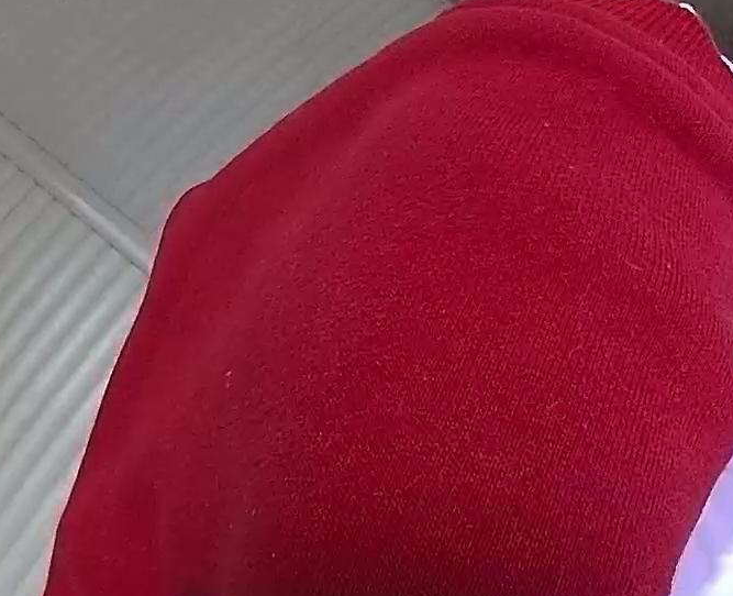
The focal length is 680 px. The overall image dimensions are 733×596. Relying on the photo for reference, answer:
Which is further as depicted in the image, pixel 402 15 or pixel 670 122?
pixel 402 15

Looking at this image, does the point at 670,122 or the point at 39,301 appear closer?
the point at 670,122

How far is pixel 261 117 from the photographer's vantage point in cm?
121.7

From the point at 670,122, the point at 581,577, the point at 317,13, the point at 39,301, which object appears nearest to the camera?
the point at 581,577

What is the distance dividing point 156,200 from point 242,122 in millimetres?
221

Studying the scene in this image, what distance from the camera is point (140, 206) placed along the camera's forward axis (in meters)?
1.095

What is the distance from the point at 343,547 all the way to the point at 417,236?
47 millimetres

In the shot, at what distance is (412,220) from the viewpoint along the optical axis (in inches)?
4.06

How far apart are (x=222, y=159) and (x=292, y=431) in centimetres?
113.6

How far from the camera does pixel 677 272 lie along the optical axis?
0.098 meters

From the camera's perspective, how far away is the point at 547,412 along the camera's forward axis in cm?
8.3

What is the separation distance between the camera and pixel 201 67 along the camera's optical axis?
120.5cm

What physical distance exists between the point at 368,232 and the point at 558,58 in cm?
4.9

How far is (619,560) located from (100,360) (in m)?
1.031

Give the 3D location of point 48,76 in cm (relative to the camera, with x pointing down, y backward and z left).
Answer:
(-42.6, -109.6, 56.6)

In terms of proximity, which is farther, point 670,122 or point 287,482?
point 670,122

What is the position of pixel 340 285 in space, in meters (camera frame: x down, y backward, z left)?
(-0.002, -0.102, 0.004)

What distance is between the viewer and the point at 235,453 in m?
0.099

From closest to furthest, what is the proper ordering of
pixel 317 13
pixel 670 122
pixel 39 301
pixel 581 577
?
pixel 581 577, pixel 670 122, pixel 39 301, pixel 317 13

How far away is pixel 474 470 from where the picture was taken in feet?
0.258

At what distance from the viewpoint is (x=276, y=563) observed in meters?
0.079

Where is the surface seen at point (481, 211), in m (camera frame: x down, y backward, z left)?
(-0.013, -0.100, -0.017)
